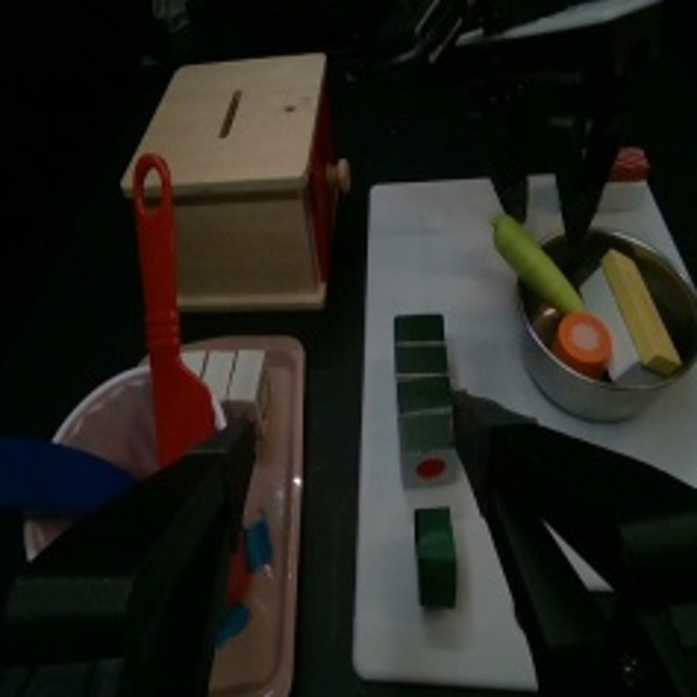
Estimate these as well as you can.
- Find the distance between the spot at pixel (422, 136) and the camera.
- around 46.7 centimeters
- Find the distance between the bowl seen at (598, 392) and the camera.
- around 27.1 centimeters
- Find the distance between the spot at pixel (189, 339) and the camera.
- around 36.6 centimeters
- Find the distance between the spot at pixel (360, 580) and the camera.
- around 26.3 centimeters
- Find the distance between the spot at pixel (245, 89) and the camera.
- around 36.8 centimeters
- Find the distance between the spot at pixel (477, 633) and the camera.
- around 24.4 centimeters
